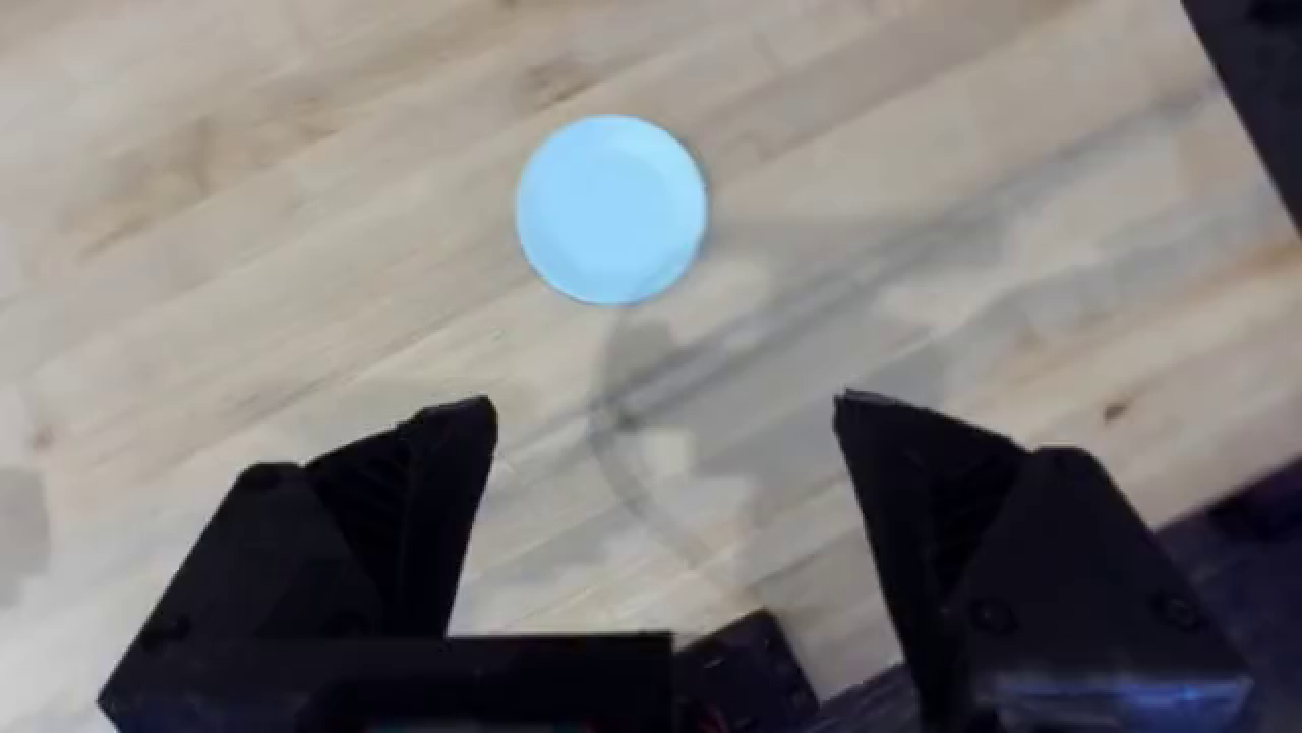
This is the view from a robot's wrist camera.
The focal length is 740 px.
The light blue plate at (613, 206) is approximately 11.5cm in width.
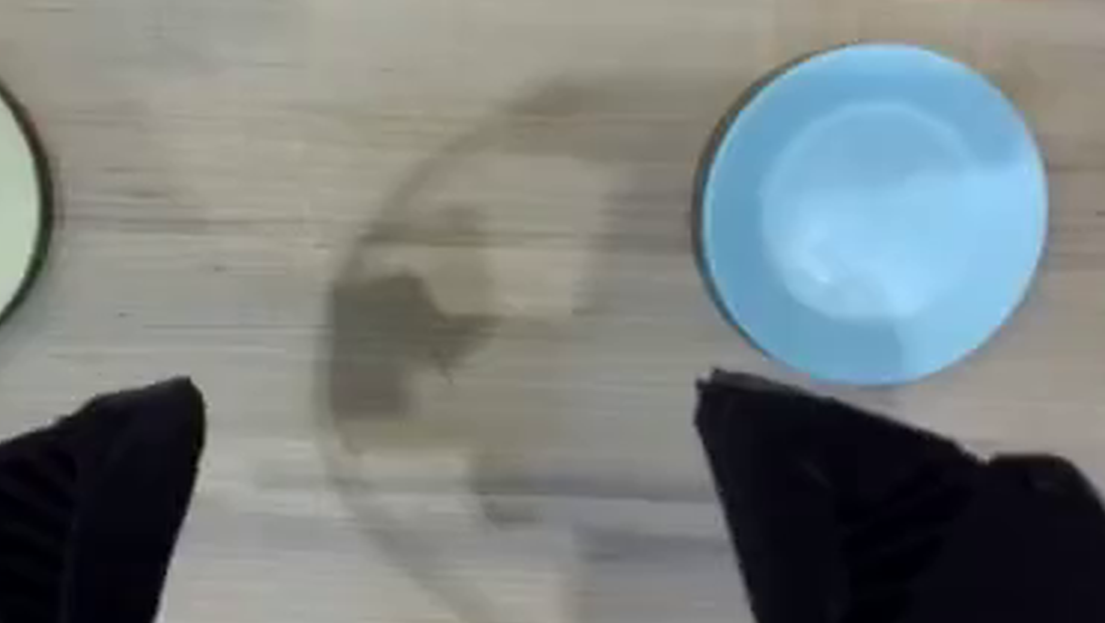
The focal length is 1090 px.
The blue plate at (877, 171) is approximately 11.5cm in width.
